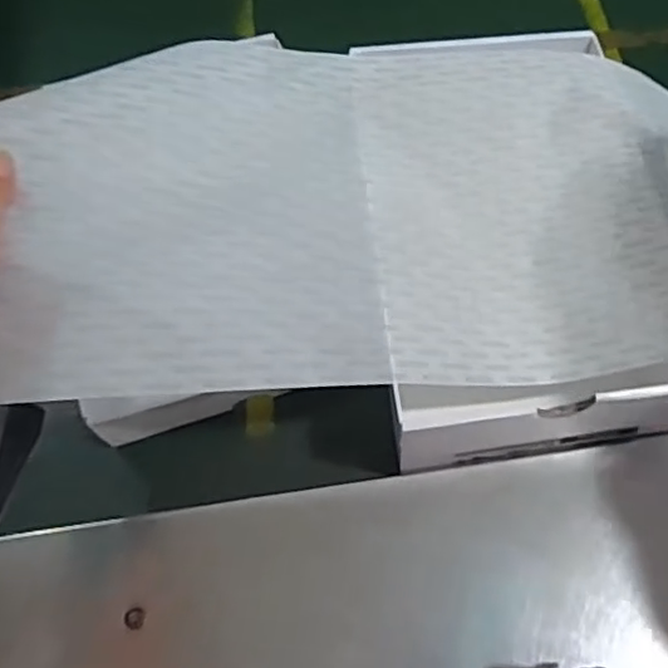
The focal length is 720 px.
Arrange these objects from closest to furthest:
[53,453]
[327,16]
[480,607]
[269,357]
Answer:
[269,357] < [480,607] < [53,453] < [327,16]

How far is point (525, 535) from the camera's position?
469 mm

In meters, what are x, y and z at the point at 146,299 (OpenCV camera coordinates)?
(-0.099, -0.020, 0.409)

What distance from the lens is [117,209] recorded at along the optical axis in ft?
1.397

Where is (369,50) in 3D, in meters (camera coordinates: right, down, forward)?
(0.028, -0.211, 0.523)

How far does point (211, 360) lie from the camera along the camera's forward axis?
0.404 m

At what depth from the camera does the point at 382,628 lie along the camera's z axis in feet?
1.524

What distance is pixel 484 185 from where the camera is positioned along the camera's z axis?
1.614ft

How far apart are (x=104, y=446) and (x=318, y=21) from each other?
695 mm

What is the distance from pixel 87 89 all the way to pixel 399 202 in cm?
20.3

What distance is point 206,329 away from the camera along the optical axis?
41.0cm

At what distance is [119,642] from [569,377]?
0.322 metres

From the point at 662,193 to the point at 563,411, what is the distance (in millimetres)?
164

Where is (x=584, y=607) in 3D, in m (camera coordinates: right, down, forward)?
(0.155, 0.166, 0.441)

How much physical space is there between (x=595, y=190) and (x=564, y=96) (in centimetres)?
7.4

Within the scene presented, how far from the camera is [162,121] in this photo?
0.453 meters

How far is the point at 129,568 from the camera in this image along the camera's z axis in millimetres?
495

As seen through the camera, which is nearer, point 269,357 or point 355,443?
point 269,357

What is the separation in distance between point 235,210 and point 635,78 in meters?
0.324

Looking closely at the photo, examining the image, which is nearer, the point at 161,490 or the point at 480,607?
the point at 480,607

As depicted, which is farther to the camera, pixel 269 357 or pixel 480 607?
pixel 480 607

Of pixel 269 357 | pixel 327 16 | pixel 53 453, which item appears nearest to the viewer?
pixel 269 357

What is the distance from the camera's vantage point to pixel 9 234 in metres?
0.407
